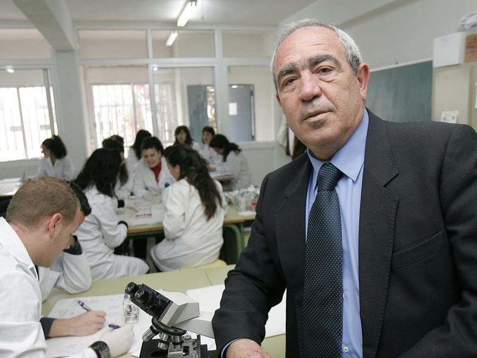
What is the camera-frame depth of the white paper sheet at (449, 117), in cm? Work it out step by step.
Edge pixels: (440, 116), (458, 116)
Real size across the line of sight ≈ 14.5 cm
Size in pixels = 458 - 440 = 18 px
Focal length ≈ 400 px
Depth = focal length · real size / size in pixels = 400 · 14.5 / 18 = 322.2 cm
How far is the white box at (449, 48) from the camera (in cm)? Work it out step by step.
Edge pixels: (450, 33), (450, 66)
Real size across the line of sight ≈ 24.5 cm
Size in pixels = 66 - 33 = 33 px
Depth = focal length · real size / size in pixels = 400 · 24.5 / 33 = 297.0 cm
